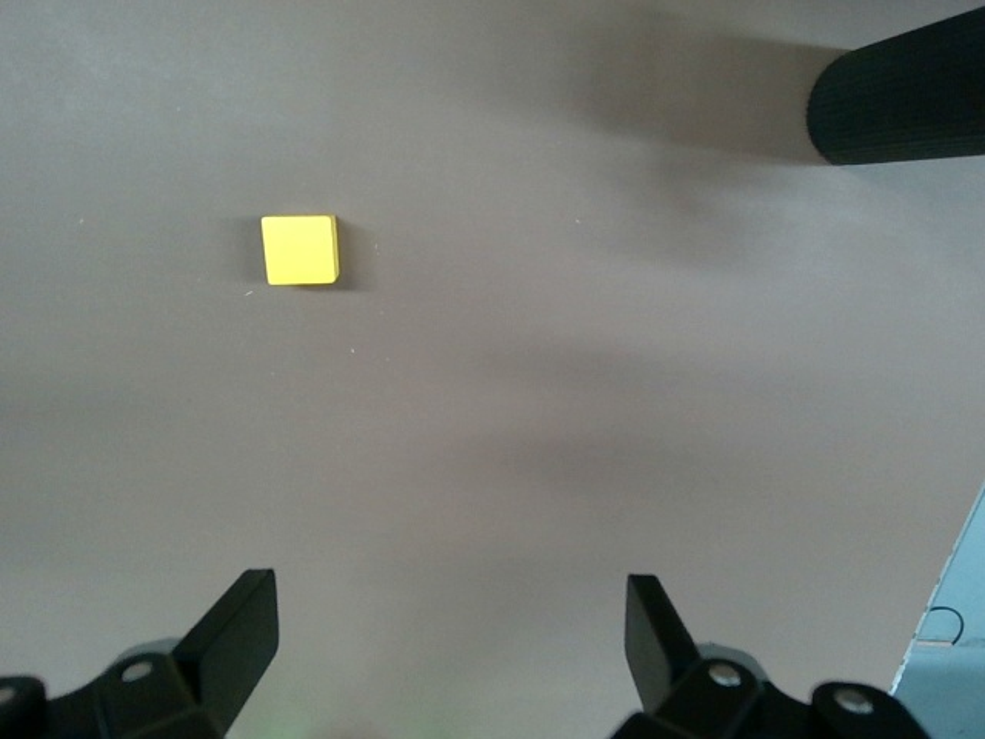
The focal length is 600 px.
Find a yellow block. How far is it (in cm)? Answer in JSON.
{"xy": [300, 251], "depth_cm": 43.7}
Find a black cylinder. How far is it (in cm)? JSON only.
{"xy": [901, 100], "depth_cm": 41.2}
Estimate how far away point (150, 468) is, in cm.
51.5
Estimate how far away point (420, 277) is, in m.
0.508
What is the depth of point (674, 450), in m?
0.596
